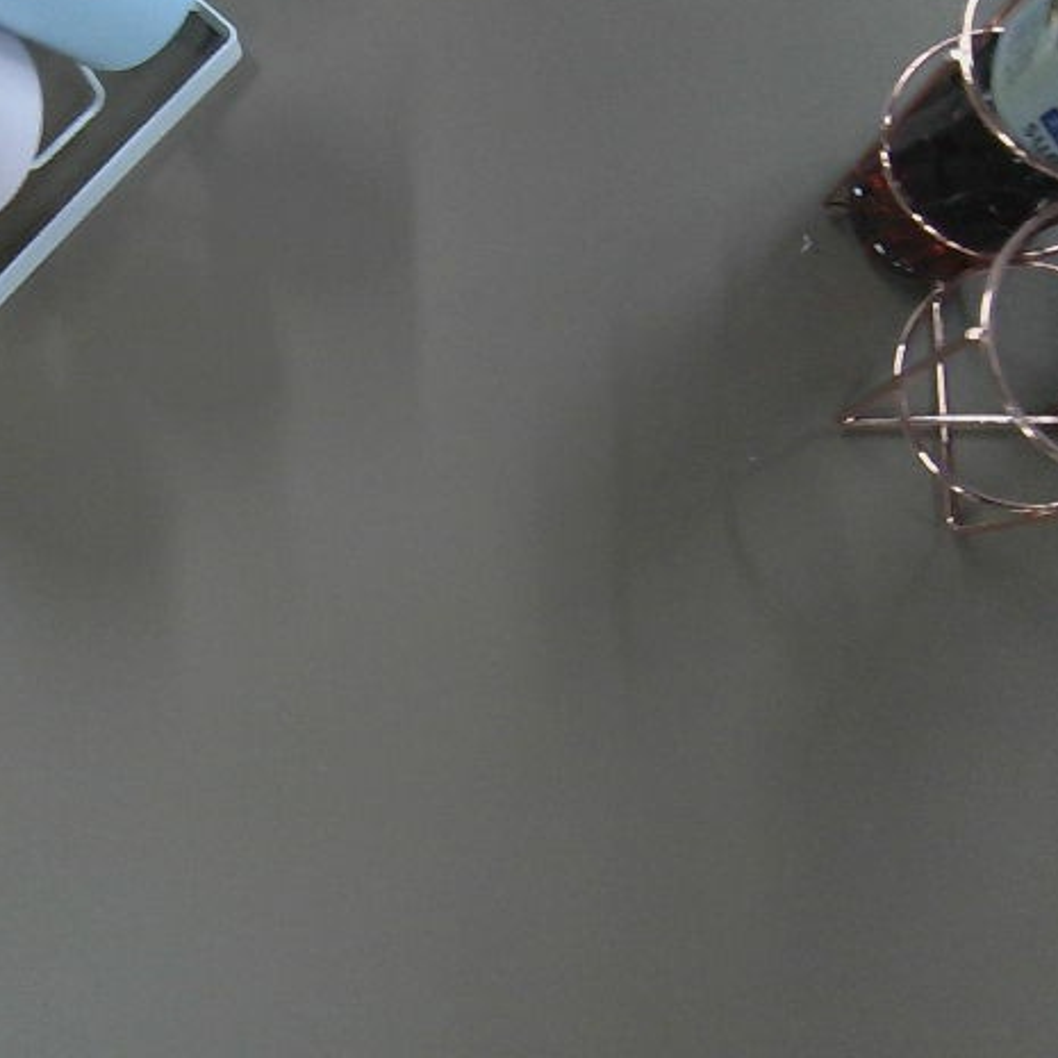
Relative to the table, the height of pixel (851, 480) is 0.0 in.
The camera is 16.2 in above the table.
